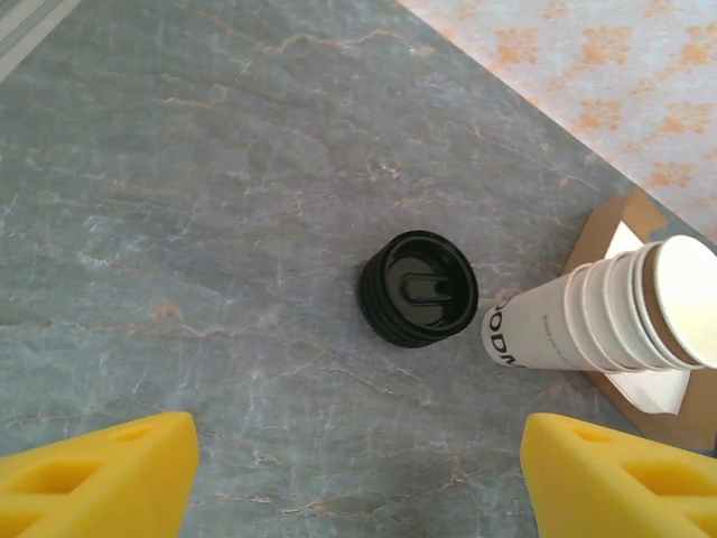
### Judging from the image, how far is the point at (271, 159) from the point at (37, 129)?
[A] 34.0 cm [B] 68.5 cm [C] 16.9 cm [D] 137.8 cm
C

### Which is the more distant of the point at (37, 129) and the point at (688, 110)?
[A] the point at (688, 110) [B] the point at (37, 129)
A

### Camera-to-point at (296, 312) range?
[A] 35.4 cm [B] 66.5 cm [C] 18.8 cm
A

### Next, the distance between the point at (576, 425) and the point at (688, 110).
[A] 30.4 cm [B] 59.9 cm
B

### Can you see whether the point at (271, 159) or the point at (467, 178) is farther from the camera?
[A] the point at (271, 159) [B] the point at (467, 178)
B

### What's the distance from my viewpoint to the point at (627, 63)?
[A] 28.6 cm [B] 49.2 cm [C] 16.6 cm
B

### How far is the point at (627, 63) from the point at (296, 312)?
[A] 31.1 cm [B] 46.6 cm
B

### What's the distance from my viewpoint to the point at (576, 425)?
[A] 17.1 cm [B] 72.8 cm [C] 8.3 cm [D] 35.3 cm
C

